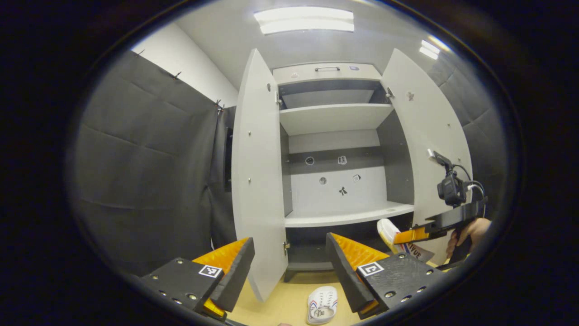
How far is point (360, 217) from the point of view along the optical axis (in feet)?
1.367

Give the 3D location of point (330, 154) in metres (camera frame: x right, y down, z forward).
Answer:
(0.224, -0.058, 0.743)

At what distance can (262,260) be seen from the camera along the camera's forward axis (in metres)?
0.247

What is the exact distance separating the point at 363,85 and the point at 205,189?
1.330 meters

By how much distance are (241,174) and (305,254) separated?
49.2cm

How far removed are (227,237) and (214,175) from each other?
61.5 centimetres

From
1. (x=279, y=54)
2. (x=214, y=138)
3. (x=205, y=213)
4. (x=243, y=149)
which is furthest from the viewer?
(x=279, y=54)

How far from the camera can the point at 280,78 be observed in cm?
56.8

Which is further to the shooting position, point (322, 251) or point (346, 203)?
point (346, 203)

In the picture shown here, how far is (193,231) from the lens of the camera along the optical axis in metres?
0.766

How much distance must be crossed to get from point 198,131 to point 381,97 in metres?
1.325

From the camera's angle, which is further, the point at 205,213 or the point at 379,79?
the point at 205,213

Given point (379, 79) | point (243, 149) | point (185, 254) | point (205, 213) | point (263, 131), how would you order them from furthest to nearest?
1. point (205, 213)
2. point (185, 254)
3. point (379, 79)
4. point (263, 131)
5. point (243, 149)

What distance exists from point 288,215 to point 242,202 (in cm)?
43.5

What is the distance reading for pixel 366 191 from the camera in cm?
67.4

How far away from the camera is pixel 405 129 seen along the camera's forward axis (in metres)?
0.408

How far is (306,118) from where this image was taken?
611 mm

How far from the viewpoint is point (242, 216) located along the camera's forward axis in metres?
0.216

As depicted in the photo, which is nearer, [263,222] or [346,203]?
[263,222]

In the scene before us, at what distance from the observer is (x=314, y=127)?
70.0cm

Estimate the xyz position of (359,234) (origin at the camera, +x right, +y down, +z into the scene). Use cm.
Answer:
(36.3, 41.0, 59.9)

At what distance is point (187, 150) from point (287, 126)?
0.792 m

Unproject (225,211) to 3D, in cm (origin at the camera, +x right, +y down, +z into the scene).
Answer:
(-51.8, 43.6, 105.4)
